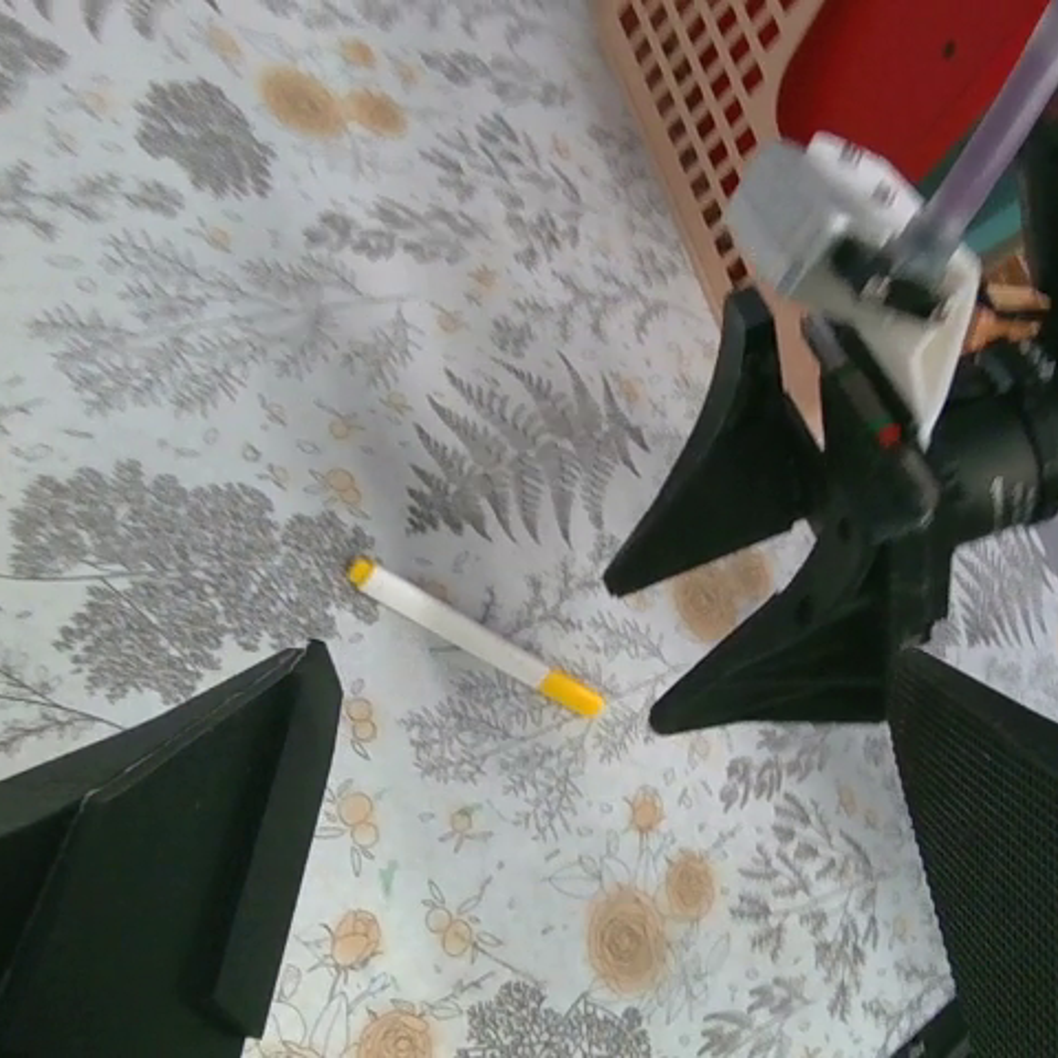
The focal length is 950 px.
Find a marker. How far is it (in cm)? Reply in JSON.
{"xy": [371, 578], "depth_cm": 37.2}
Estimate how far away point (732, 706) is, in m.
0.302
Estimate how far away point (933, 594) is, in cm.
27.8
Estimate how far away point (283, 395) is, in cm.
39.0
